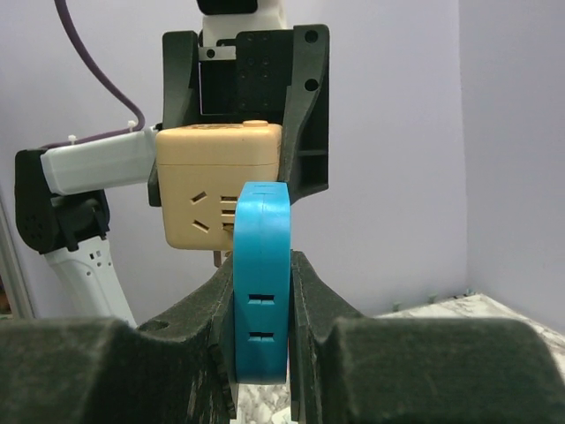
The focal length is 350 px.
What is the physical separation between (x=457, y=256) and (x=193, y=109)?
2.925ft

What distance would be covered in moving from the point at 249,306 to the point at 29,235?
17.74 inches

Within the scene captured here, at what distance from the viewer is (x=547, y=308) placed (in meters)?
0.713

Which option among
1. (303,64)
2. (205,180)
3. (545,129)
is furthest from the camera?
(545,129)

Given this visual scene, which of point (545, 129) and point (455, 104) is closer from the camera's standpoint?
point (545, 129)

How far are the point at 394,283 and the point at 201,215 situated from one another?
81.7 centimetres

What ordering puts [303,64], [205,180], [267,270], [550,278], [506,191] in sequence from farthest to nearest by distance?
[506,191] > [550,278] > [303,64] > [205,180] > [267,270]

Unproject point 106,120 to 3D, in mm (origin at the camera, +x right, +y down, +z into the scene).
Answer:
(-356, -187, 683)

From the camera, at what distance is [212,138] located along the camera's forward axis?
0.147 metres

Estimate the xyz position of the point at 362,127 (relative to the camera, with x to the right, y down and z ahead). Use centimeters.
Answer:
(17.7, -19.9, 79.4)

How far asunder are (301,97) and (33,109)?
688 millimetres

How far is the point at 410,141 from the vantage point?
82.6 cm

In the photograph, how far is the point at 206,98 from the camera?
24.0 cm

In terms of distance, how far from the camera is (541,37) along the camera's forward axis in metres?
0.627

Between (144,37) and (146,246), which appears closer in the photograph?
(144,37)

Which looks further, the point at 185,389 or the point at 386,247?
the point at 386,247

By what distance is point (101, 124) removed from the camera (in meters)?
0.683

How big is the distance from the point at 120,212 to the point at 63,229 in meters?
0.304

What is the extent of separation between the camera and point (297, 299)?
0.088m

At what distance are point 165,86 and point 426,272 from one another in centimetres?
85.8

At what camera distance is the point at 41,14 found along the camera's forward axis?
628 mm

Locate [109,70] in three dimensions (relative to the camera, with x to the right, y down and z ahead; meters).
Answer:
(-0.342, -0.281, 0.668)

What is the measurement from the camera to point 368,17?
2.461 feet
